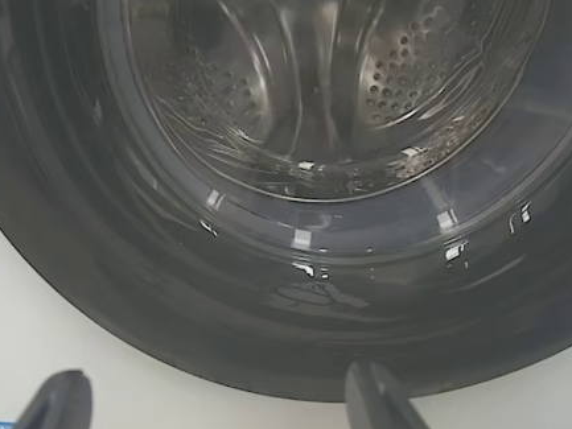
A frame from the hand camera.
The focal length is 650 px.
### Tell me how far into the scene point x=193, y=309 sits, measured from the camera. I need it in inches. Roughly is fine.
17in.

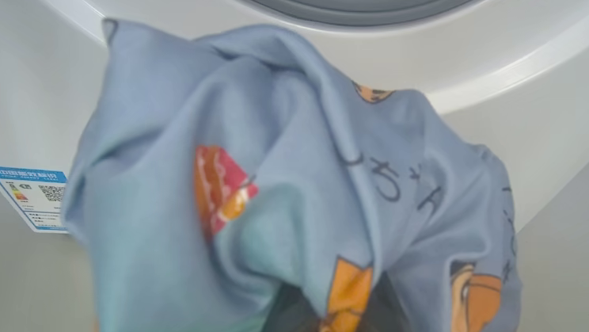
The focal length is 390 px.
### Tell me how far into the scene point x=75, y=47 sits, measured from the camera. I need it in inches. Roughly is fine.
11in.

